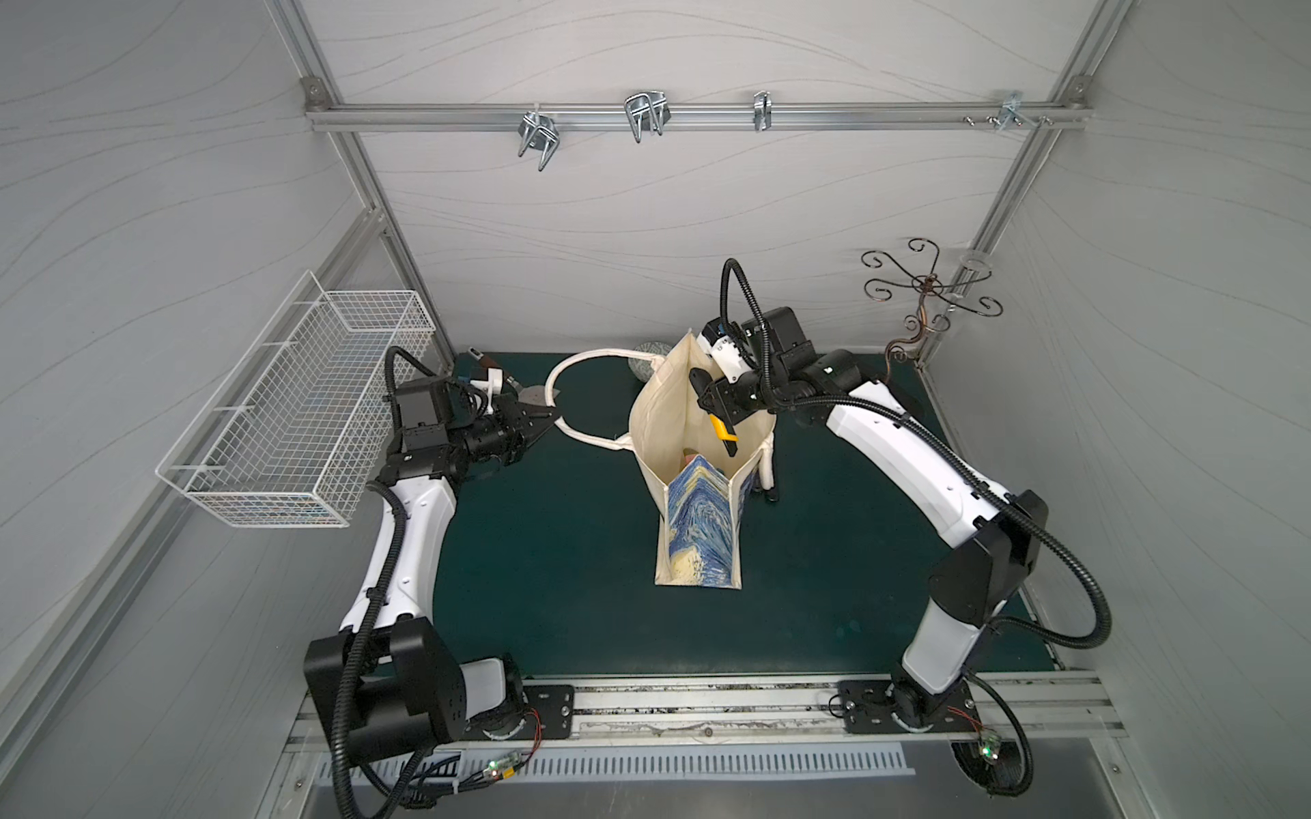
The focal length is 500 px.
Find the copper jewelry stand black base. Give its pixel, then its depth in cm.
(931, 283), 91.2 cm
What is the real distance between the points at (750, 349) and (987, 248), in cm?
71.9
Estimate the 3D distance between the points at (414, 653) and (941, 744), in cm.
74.9
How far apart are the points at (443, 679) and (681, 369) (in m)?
0.562
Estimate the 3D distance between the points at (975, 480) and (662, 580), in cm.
55.4
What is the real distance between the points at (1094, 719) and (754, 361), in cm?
75.5
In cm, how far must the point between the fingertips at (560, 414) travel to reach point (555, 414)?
1.2
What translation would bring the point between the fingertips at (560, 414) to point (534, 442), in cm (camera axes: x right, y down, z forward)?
-2.9, 4.0, -4.1
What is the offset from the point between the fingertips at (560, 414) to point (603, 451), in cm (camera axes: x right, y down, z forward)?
7.1, 5.3, -4.2
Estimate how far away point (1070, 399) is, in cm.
82.9
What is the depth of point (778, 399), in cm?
60.3
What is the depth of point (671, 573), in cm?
85.7
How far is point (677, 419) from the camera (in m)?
0.957
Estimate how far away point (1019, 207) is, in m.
0.950
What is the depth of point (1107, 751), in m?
0.724
